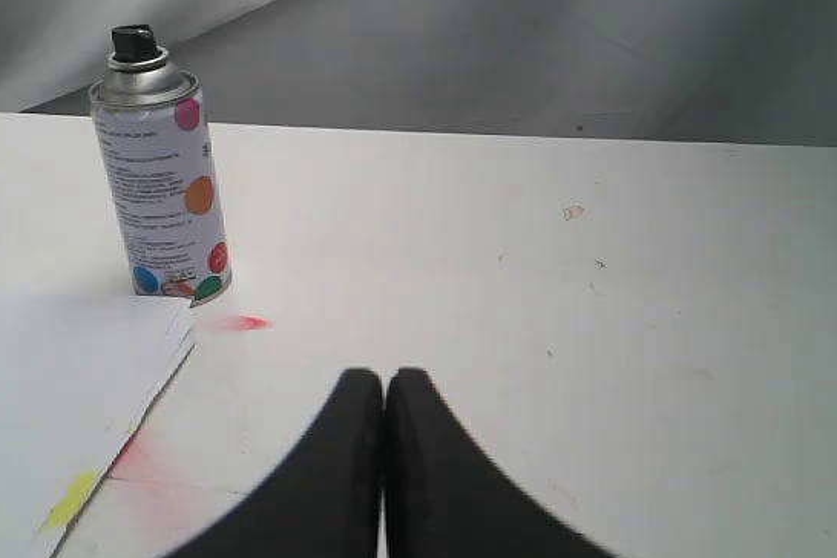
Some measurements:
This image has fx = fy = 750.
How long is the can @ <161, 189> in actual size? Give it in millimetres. ~161mm
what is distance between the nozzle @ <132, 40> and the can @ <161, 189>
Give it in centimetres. ~8.0cm
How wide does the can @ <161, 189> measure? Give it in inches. ~2.3in
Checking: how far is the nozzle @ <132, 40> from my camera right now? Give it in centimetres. ~39.5cm
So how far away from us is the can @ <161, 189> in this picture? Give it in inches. ~16.6in
